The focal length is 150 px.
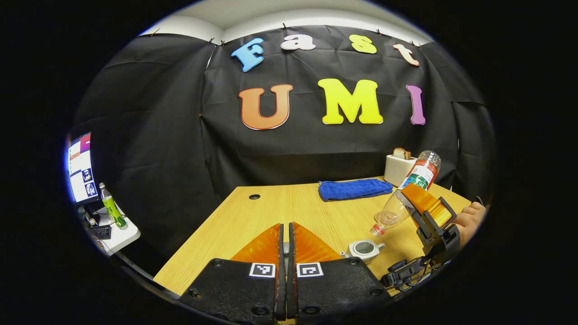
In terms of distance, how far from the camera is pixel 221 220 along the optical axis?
426 mm

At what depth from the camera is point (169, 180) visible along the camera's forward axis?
0.559m

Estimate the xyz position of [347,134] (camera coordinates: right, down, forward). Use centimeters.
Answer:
(31.4, -18.3, 69.3)

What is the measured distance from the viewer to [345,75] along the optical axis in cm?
62.3

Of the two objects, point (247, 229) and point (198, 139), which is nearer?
point (247, 229)

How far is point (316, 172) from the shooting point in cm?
75.4

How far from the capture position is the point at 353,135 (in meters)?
0.689

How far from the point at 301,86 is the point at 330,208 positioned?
0.712m

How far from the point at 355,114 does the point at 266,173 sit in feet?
1.998

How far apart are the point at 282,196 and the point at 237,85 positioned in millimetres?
771

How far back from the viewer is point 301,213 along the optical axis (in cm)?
47.6

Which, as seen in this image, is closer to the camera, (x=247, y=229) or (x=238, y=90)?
(x=247, y=229)

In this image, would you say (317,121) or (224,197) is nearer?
(317,121)

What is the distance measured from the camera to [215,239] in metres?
0.322

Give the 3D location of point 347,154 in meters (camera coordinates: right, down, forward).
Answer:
(0.314, -0.063, 0.707)

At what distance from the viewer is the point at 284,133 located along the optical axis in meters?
0.737

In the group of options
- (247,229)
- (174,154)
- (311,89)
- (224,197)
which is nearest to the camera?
(247,229)

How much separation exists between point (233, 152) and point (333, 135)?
55.7 cm

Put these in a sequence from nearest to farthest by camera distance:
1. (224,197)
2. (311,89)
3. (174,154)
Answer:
(174,154)
(311,89)
(224,197)

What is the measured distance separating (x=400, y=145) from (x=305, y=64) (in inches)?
30.69

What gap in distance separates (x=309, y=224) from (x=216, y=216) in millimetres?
327

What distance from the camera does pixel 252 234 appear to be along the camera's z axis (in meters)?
0.363

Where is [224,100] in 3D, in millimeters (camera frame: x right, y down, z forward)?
(-375, -437, 728)
